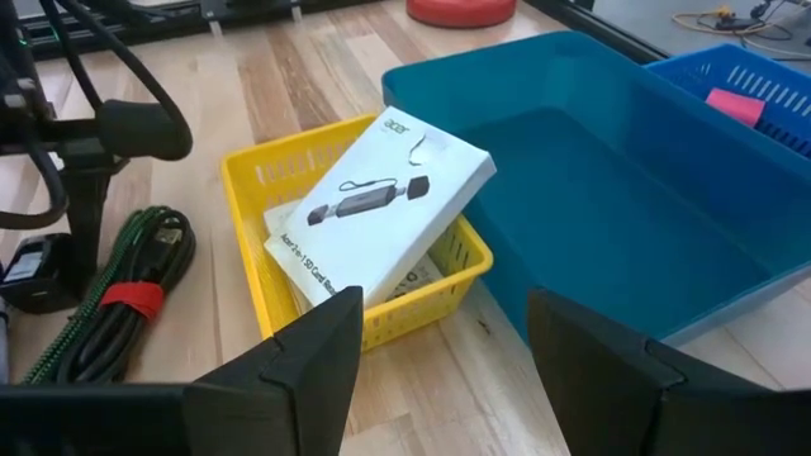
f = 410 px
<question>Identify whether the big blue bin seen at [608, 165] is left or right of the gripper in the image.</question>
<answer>The answer is right.</answer>
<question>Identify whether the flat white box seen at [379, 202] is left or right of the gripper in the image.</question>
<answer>The answer is left.</answer>
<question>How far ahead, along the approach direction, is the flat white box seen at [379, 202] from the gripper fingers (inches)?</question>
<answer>I'd say 4.8 inches.</answer>
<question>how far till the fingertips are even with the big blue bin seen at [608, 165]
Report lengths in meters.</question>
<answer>It's 0.240 meters.</answer>
